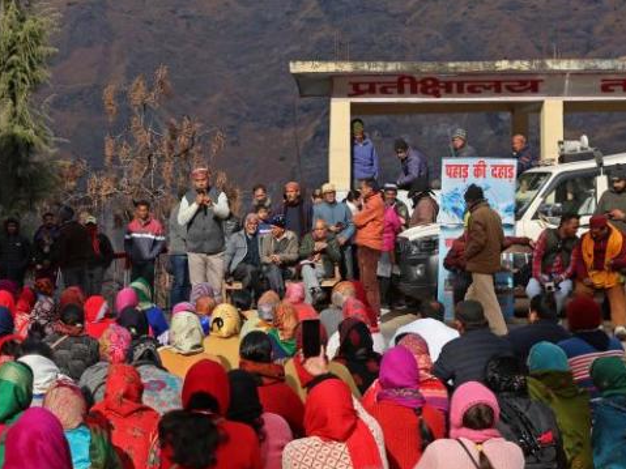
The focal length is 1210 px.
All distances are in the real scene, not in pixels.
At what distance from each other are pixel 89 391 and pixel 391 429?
2027 mm

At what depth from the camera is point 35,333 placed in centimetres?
1027

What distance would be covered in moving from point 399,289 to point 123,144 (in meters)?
24.6

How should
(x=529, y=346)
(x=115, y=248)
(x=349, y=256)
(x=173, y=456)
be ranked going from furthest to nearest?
(x=115, y=248)
(x=349, y=256)
(x=529, y=346)
(x=173, y=456)

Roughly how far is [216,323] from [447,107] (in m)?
15.1

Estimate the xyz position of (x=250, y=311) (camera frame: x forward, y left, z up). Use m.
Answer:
(15.90, 0.82, -1.01)

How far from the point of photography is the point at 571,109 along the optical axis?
25.5 m

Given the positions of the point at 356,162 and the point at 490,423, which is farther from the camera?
the point at 356,162

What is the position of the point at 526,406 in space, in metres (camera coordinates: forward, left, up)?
(7.47, -1.27, -1.03)

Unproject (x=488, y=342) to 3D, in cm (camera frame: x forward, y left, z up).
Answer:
(856, -120, -75)

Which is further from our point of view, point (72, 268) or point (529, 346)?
point (72, 268)

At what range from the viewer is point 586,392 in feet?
26.5

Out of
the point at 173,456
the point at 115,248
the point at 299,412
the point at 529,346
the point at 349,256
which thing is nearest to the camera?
the point at 173,456

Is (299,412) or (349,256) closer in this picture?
(299,412)

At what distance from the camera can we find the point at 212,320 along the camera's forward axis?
450 inches

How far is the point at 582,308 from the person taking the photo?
31.7 feet

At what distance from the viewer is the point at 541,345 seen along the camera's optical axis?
345 inches

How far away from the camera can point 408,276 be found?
53.2 ft

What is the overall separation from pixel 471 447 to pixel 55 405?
221cm

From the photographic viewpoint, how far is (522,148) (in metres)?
19.2

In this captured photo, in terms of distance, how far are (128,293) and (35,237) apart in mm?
5417

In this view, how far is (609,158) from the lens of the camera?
1671 cm

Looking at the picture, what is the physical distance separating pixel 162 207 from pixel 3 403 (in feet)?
107
